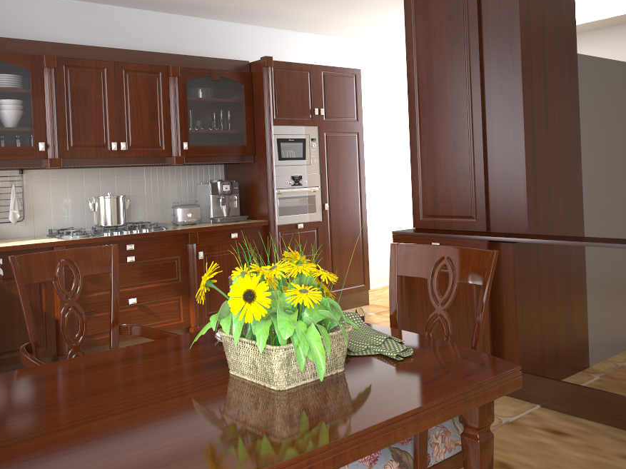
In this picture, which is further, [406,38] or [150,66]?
[150,66]

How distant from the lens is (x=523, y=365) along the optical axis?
320cm

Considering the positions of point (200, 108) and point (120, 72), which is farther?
point (200, 108)

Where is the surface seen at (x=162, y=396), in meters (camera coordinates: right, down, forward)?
(-0.27, 0.29, 1.15)

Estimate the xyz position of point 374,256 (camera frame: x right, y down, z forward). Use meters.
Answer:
(0.61, 0.22, 6.33)

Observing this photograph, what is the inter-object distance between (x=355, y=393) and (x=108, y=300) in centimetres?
316

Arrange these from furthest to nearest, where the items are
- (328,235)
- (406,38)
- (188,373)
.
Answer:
1. (328,235)
2. (406,38)
3. (188,373)

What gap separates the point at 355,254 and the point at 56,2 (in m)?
2.99

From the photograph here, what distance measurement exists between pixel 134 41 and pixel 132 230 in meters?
1.45

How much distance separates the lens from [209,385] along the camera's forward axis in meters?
1.20

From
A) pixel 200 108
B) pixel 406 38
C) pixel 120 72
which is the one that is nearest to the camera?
pixel 406 38

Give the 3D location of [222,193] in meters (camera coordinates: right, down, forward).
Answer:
(-0.68, -0.31, 4.72)

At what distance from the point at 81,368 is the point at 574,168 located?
2.95m

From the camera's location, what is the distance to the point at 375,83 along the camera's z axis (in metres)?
6.25

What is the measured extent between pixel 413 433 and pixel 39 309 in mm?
3200

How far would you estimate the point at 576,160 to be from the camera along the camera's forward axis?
3.49m

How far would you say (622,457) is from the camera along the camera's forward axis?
257 centimetres

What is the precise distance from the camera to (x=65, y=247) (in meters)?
3.75

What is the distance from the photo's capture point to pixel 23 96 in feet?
12.1

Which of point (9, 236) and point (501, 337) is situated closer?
point (501, 337)

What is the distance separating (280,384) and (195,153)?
138 inches

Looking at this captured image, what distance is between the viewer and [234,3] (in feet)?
15.0

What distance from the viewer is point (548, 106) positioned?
329cm
